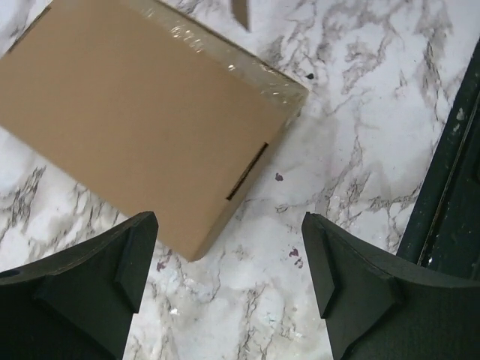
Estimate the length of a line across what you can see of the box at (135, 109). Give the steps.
Actual span ≈ 18.3 cm
Endpoints: (84, 184), (197, 21)
Span in pixels = √((197 − 84)² + (184 − 21)²) = 198 px
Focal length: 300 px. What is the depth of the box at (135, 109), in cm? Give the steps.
Distance from the camera = focal length × actual span / span in pixels = 300 × 18.3 / 198 = 27.7 cm
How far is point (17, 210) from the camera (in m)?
0.31
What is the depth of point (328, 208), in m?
0.30
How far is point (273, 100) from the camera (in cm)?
26.1
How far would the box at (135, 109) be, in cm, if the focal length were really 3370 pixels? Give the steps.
Distance from the camera = focal length × actual span / span in pixels = 3370 × 18.3 / 198 = 311.5 cm
